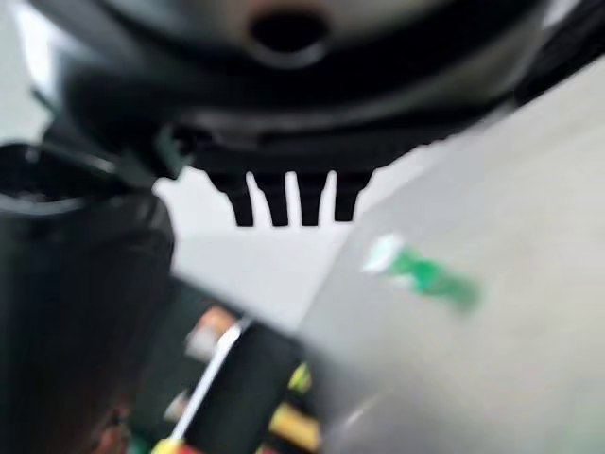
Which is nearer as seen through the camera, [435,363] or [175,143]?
[175,143]

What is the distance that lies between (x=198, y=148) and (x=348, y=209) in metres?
0.065

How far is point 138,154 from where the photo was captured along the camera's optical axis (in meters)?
0.063

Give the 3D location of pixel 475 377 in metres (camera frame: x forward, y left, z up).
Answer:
(0.249, -0.152, -0.124)

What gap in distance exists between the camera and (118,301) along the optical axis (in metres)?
0.069

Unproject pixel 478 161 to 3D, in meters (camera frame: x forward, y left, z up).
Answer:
(0.481, -0.300, 0.126)

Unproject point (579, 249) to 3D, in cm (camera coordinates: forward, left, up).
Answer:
(21.1, -20.8, -1.0)

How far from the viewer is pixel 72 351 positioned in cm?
6.5

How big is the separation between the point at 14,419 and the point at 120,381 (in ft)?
0.074

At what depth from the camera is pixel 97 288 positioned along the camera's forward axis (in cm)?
6.4

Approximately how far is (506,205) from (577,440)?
254mm

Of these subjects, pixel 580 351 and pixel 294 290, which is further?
pixel 294 290

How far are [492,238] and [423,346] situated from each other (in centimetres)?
15.4

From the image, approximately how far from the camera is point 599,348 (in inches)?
6.38

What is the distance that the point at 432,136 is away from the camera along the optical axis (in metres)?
0.061

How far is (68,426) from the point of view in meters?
0.072

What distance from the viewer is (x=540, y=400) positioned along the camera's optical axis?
7.19 inches

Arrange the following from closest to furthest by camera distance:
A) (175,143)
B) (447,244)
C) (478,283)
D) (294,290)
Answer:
(175,143) → (478,283) → (447,244) → (294,290)

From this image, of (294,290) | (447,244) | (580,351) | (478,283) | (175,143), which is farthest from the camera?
(294,290)

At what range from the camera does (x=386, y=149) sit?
0.067m

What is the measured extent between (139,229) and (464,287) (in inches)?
14.13

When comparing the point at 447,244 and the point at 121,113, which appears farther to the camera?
the point at 447,244

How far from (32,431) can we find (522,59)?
0.128 meters
